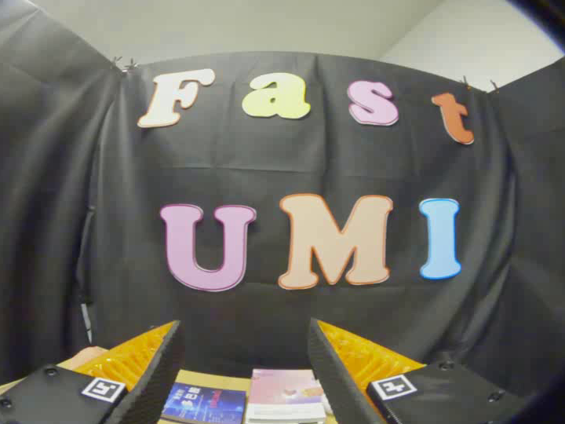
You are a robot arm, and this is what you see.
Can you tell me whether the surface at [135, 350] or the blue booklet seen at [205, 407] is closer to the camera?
The surface at [135, 350].
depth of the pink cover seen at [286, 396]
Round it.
Roughly 0.43 m.
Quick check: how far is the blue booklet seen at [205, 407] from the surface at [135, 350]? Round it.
Roughly 0.54 m.
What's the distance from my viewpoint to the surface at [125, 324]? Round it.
Roughly 0.72 m.
